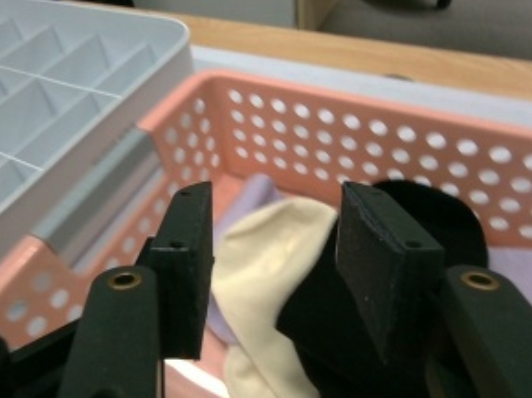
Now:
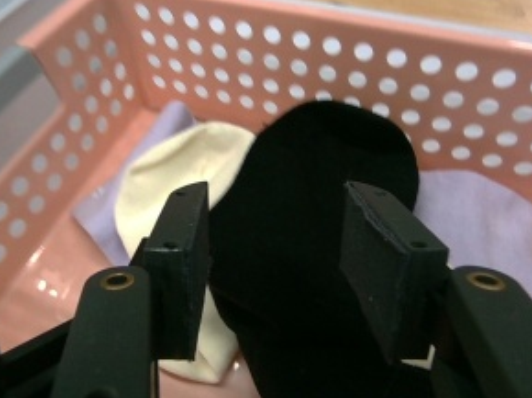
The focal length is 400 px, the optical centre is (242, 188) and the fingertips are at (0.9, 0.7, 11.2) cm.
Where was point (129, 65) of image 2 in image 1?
[217, 138]
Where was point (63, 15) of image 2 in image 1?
[173, 101]
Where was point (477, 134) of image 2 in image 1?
out of view
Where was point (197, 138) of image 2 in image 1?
[284, 211]
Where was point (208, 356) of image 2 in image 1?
out of view
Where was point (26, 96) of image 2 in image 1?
[141, 169]
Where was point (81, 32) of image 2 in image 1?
[185, 114]
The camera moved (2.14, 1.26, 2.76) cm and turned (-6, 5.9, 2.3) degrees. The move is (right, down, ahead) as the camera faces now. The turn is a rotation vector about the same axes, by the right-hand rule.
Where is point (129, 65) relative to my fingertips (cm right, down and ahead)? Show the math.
In image 1: (217, 138)
Lens distortion: small
Without the rotation = (217, 138) rotated by (6, -5.9, -2.3) degrees = (171, 96)
Shift in x = 171 − 129 = 42 px
Pixels from centre = 171 − 242 = -71 px
Depth = (focal length × move right − pixels from centre × move ahead) / shift = (400 × 2.14 − (-71) × 2.76) / 42 = (856 − (-195.96)) / 42 = 1051.96 / 42 = 25.0 cm
Right of the camera = (x − centre x) × depth / focal length = (129 − 242) × 25.0 / 400 = -7.1 cm
Down from the camera = (y − centre y) × depth / focal length = (65 − 188) × 25.0 / 400 = -7.7 cm
Offset = (right, down, depth) − fingertips = (-7.1, -7.7, 25.0) − (0.9, 0.7, 11.2) = (-8.0, -8.4, 13.8) cm
Between the fingers? no
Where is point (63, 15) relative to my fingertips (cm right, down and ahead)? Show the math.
In image 1: (173, 101)
Lens distortion: small
Without the rotation = (173, 101) rotated by (6, -5.9, -2.3) degrees = (122, 57)
Shift in x = 122 − 63 = 59 px
Pixels from centre = 122 − 242 = -120 px
Depth = (focal length × move right − pixels from centre × move ahead) / shift = (400 × 2.14 − (-120) × 2.76) / 59 = (856 − (-331.2)) / 59 = 1187.2 / 59 = 20.1 cm
Right of the camera ≈ -9.2 cm
Down from the camera ≈ -8.8 cm
Offset = (right, down, depth) − fingertips = (-9.2, -8.8, 20.1) − (0.9, 0.7, 11.2) = (-10.1, -9.5, 8.9) cm
Between the fingers? no
